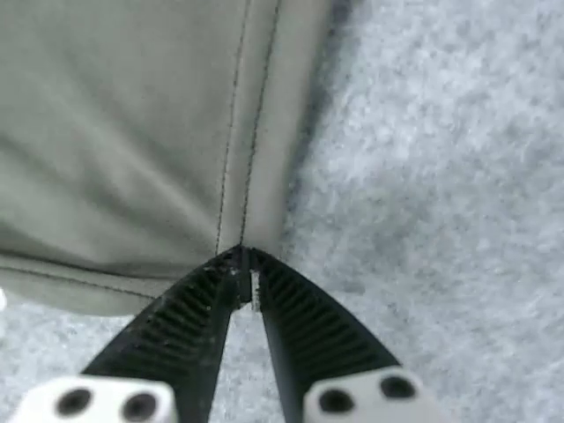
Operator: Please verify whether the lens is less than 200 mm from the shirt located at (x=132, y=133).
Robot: yep
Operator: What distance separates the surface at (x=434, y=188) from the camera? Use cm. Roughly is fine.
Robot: That's 12 cm.
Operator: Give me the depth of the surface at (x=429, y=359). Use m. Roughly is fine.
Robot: Depth: 0.15 m.
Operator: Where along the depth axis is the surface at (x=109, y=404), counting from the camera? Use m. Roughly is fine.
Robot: About 0.07 m from the camera.
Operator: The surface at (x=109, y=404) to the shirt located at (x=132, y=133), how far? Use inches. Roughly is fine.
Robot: About 3 in apart.
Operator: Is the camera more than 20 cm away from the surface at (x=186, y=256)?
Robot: nope
